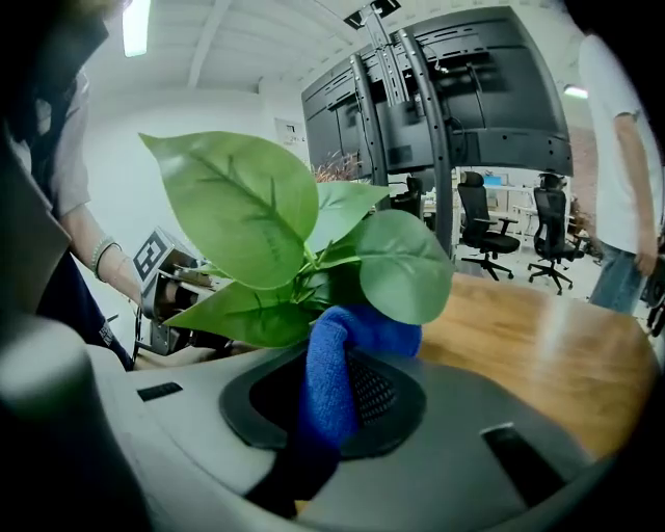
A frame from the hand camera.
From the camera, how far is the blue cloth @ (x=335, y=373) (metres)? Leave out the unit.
0.08
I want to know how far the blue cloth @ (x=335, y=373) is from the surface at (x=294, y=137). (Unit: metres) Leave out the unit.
2.39
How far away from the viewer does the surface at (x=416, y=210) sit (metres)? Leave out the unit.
1.33
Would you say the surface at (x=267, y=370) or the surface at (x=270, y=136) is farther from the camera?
surface at (x=270, y=136)
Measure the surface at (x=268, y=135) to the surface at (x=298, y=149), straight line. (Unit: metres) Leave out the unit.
0.44
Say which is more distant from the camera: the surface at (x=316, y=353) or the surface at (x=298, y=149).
surface at (x=298, y=149)
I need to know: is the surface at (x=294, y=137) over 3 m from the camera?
no
